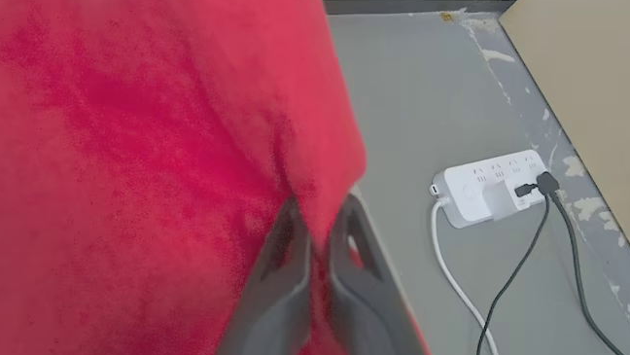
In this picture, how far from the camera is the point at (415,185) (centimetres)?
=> about 59.7 centimetres
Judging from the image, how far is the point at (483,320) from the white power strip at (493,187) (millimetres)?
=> about 180 millimetres
